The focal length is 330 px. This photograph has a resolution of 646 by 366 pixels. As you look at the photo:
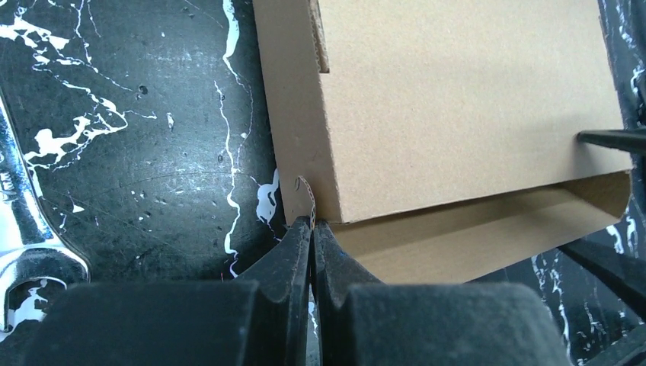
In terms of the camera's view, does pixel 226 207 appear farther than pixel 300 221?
Yes

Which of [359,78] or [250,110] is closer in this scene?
[359,78]

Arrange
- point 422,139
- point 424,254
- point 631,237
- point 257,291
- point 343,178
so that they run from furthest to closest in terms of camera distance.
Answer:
point 631,237 → point 424,254 → point 422,139 → point 343,178 → point 257,291

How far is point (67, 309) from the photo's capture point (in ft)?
0.10

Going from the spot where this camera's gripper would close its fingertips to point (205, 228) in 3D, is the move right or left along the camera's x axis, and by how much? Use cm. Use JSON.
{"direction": "left", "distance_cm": 5.3}

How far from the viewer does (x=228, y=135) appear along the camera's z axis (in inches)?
6.87

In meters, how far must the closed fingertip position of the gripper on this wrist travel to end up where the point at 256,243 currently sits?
0.04

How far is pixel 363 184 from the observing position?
5.35 inches

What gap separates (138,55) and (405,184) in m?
0.14

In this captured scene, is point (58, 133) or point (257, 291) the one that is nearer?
point (257, 291)

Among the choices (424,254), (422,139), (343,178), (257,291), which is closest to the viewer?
(257,291)

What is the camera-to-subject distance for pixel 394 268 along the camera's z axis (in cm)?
16.9

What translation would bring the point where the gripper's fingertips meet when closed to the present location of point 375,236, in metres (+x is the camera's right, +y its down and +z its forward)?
(0.035, 0.011, 0.036)

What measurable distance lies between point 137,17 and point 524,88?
217 mm

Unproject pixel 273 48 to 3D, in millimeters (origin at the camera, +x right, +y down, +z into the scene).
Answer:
(-23, -71, 169)

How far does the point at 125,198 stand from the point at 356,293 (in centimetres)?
14.7

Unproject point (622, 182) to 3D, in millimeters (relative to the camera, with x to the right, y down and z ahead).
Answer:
(227, -3, 241)

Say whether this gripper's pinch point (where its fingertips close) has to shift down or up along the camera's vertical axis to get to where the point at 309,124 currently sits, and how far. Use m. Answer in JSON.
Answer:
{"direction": "up", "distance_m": 0.044}

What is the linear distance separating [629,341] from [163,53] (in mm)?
485

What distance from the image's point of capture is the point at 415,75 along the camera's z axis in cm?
15.5

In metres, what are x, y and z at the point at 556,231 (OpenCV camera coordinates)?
(0.163, 0.031, 0.222)

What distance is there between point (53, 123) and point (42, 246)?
5.3 centimetres

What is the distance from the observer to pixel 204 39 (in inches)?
6.88

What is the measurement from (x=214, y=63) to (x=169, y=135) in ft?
0.15

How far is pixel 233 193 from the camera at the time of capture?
17.2cm

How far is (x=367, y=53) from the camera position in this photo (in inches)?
5.66

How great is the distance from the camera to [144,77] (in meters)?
0.16
